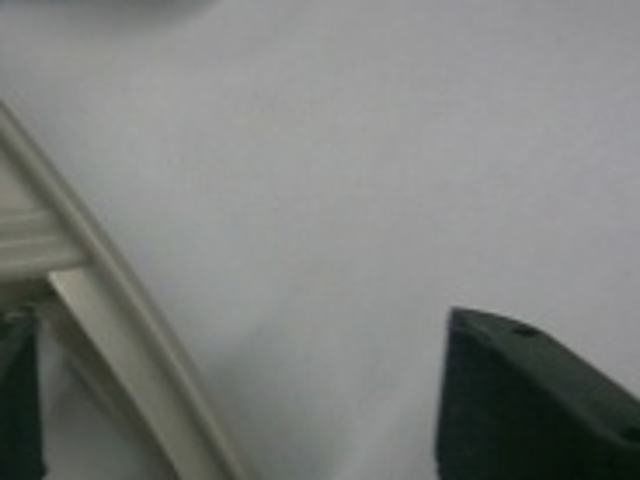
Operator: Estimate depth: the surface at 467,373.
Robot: It's about 9.4 cm away.
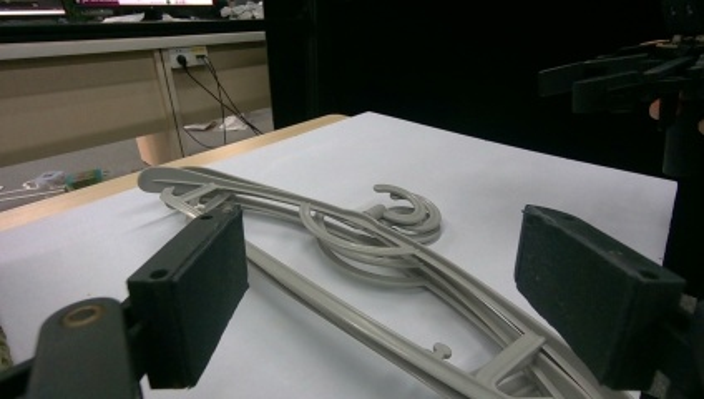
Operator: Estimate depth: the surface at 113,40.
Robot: It's about 128.9 cm away.
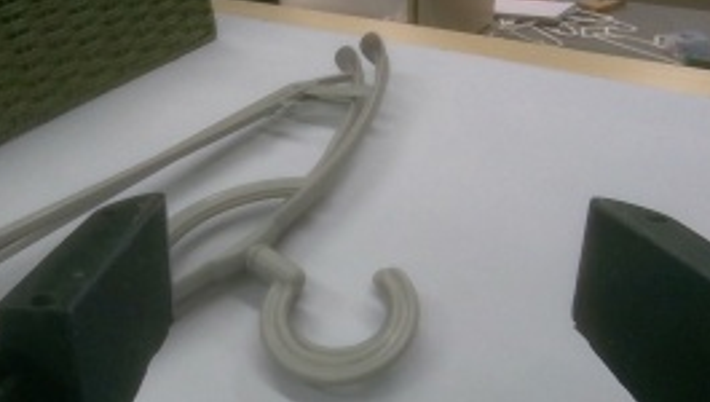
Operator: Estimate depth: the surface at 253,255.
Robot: It's about 28.0 cm away.
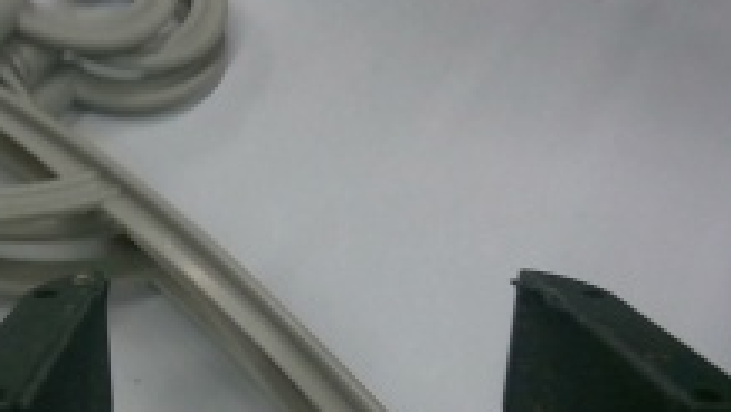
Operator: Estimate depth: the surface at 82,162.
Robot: It's about 17.6 cm away.
